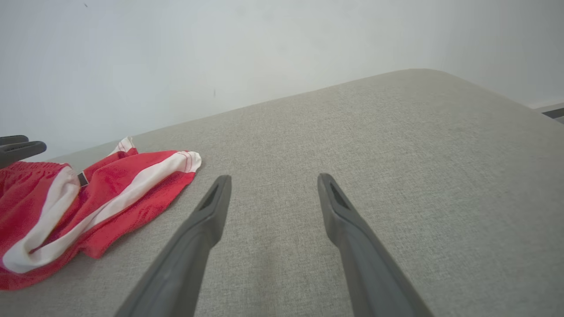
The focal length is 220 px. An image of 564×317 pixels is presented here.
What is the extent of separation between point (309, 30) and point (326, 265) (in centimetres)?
51.3

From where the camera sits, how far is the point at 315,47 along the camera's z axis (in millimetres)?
502

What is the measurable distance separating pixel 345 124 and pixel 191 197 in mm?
204

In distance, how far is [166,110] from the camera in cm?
56.7

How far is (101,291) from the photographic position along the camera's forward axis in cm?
16.9

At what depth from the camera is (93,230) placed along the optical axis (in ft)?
0.638

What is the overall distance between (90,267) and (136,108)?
50.0 centimetres

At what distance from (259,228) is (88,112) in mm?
655

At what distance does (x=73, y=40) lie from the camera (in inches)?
17.90

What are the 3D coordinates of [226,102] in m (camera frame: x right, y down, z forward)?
(-0.149, -0.192, 0.566)

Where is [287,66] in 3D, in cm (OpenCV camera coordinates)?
(1.1, -26.7, 52.2)

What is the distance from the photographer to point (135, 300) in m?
0.054

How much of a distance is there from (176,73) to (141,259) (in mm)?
482

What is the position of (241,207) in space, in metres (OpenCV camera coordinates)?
(-0.039, 0.030, 0.204)

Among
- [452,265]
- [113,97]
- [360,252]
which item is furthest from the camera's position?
[113,97]

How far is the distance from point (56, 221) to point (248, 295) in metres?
0.192

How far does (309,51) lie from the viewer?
0.507m

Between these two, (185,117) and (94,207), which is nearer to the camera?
(94,207)

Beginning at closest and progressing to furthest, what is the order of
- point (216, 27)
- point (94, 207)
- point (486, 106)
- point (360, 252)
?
point (360, 252) < point (94, 207) < point (486, 106) < point (216, 27)

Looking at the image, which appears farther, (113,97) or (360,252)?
(113,97)

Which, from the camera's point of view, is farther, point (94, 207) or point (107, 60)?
point (107, 60)

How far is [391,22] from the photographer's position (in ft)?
1.570

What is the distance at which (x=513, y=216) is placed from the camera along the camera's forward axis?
15.0 centimetres
